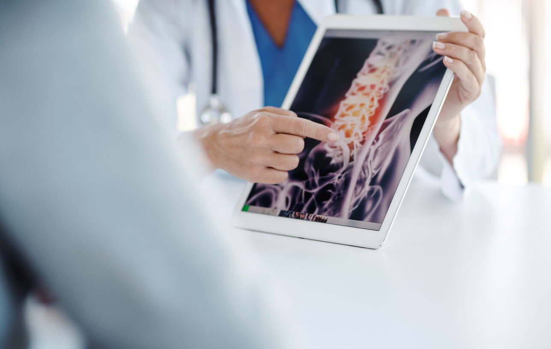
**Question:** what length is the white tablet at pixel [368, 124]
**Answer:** approximately 25.5 cm

